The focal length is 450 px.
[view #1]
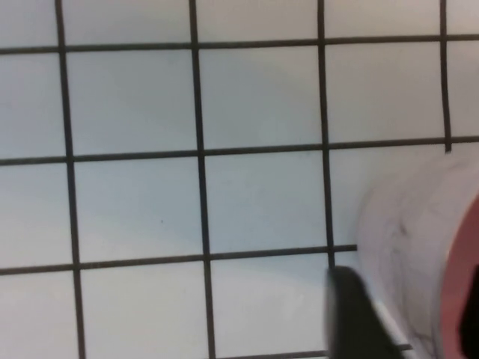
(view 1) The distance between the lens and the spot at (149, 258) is 7.7 inches.
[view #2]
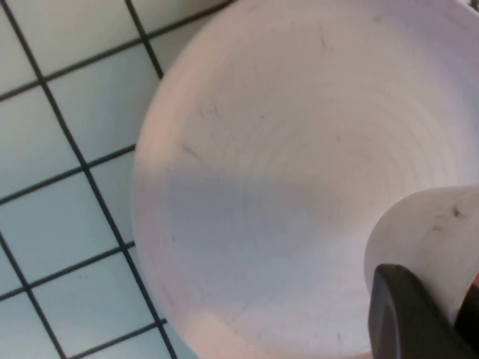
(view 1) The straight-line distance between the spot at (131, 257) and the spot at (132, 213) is 0.7 inches.
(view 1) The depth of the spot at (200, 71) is 7.8 inches.
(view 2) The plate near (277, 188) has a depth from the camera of 9.1 inches.
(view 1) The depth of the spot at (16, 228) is 7.5 inches.
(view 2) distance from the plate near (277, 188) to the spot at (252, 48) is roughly 2.7 inches
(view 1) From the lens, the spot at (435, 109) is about 8.0 inches away.
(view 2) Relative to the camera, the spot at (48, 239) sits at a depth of 8.9 inches.
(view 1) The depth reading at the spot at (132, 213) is 7.7 inches.
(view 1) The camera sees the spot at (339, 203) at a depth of 7.9 inches.
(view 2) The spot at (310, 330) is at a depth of 9.4 inches.
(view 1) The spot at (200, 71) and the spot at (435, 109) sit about 4.1 inches from each other.
